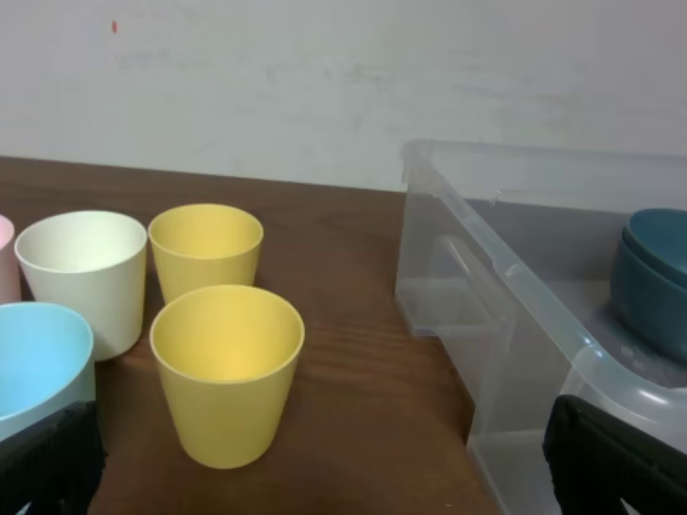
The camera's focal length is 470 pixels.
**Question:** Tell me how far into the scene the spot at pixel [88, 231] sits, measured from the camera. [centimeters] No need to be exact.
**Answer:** 31 cm

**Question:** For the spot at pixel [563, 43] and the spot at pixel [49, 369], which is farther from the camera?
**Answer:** the spot at pixel [563, 43]

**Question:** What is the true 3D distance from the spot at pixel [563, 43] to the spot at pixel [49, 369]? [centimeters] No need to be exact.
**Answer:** 59 cm

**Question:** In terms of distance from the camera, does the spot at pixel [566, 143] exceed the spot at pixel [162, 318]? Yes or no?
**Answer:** yes

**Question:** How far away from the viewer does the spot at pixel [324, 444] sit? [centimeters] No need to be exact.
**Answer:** 28 cm

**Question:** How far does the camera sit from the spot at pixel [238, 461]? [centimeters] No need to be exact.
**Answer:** 26 cm

